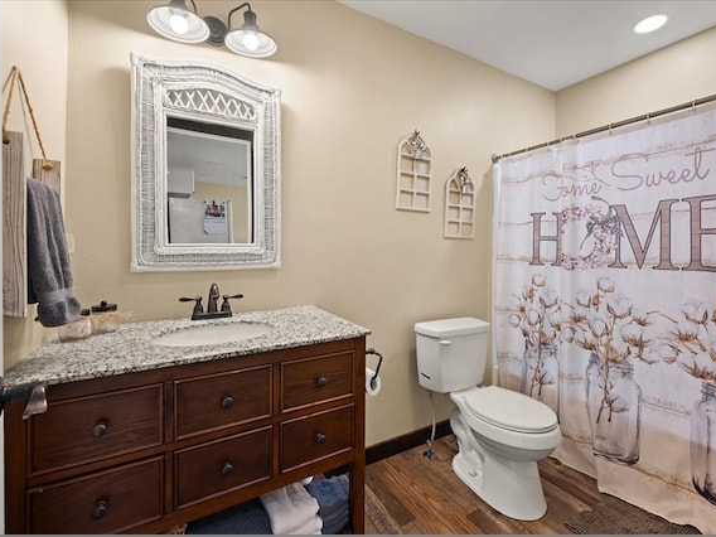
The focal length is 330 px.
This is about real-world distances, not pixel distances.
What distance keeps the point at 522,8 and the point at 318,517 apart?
264 centimetres

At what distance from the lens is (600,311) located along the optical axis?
1757 millimetres

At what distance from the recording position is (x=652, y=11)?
177 centimetres

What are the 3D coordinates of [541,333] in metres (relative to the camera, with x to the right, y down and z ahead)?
(1.15, 0.41, 2.06)

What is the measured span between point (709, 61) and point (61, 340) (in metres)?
3.48

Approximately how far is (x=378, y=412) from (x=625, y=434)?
1286 mm

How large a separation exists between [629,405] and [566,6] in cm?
211

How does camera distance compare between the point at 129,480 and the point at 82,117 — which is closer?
the point at 129,480

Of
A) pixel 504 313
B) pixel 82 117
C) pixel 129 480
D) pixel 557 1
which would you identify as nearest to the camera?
pixel 129 480

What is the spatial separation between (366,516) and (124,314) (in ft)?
4.55

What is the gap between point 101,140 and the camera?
1343mm

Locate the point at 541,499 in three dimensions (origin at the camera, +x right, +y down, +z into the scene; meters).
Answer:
(0.89, 1.11, 1.58)

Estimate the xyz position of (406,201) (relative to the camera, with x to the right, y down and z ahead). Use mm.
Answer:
(301, -412, 2028)

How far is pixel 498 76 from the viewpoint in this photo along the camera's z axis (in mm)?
2372

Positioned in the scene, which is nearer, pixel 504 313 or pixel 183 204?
pixel 183 204

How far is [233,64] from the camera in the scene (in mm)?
1571

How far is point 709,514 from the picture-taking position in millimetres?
1409

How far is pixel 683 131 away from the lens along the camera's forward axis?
1.45 meters

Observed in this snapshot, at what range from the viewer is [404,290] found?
2.04 meters

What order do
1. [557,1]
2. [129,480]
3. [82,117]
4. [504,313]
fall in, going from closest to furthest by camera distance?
[129,480]
[82,117]
[557,1]
[504,313]

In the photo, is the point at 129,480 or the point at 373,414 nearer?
the point at 129,480

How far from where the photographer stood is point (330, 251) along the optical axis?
71.2 inches

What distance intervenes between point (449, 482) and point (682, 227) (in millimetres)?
1673
